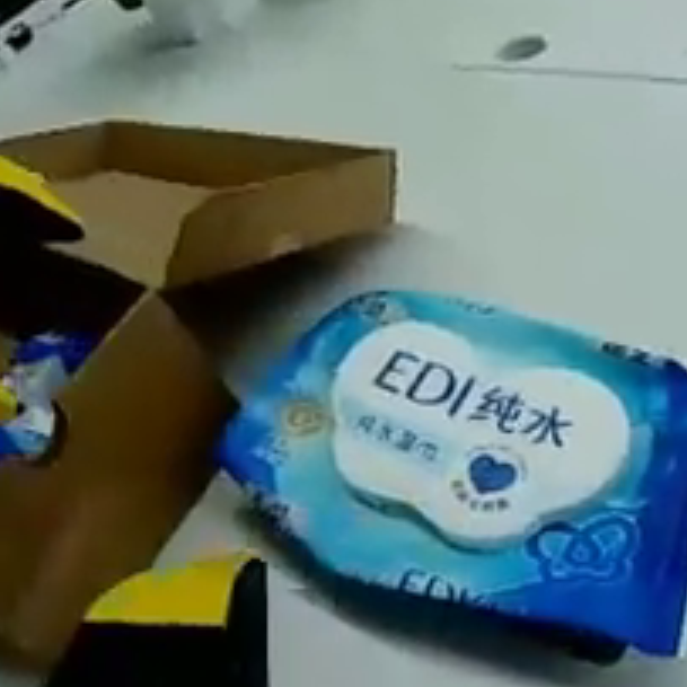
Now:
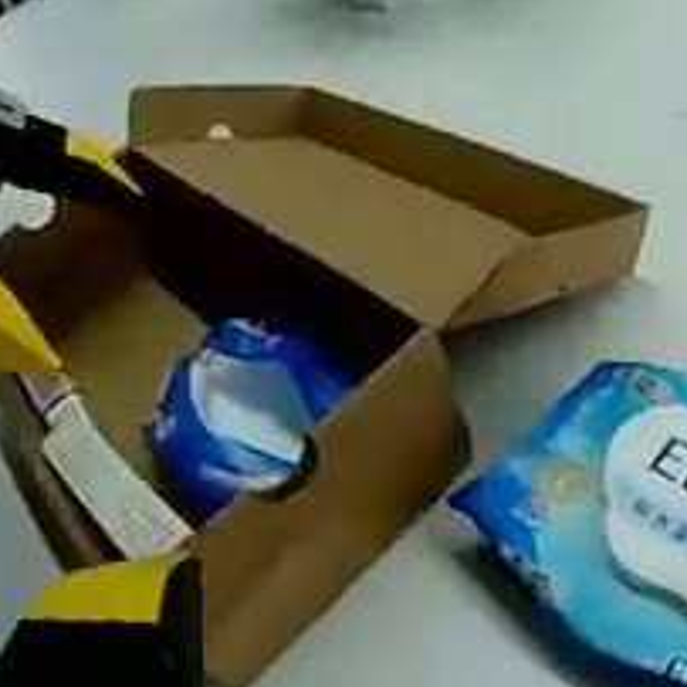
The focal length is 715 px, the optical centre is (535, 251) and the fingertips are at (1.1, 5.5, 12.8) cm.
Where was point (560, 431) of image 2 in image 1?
[300, 370]
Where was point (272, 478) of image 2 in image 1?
[37, 451]
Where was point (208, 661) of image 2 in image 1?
[16, 636]
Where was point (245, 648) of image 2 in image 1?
[47, 618]
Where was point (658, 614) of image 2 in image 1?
[395, 528]
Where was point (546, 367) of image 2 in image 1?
[302, 317]
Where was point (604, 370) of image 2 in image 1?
[344, 306]
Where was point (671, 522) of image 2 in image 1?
[395, 433]
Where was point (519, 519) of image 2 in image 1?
[261, 457]
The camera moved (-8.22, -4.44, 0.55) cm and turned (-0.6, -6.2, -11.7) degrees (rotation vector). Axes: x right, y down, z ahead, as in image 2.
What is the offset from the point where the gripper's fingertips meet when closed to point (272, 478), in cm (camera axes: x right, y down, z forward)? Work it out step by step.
Match in image 1: (37, 451)
Lens distortion: too large to triangulate
Depth by eye ≈ 24.7 cm
Right of the camera ≈ -9.9 cm
Down from the camera ≈ 8.6 cm
From the fingertips = (right, down, depth) - fingertips = (-9.9, 8.6, 24.7) - (1.1, 5.5, 12.8) = (-11.0, 3.1, 11.9) cm
Between the fingers? no
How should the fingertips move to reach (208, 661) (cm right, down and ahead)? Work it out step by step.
Match in image 1: (16, 636)
Lens distortion: noticeable, but triangulation still works here
Without the rotation = (16, 636) rotated by (0.6, 6.2, 11.7) degrees = (68, 502)
Shift in y = 502 - 661 = -159 px
Pixels from centre = 502 - 251 = 251 px
Depth = (focal length * move down - pixels from centre * move ahead) / shift = (715 * (-4.44) - 251 * 0.55) / (-159) = (-3174.6 - 138.05) / (-159) = -3312.65 / (-159) = 20.8 cm
Right of the camera ≈ -11.8 cm
Down from the camera ≈ 14.9 cm
From the fingertips = (right, down, depth) - fingertips = (-11.8, 14.9, 20.8) - (1.1, 5.5, 12.8) = (-12.9, 9.4, 8.0) cm
Between the fingers? no
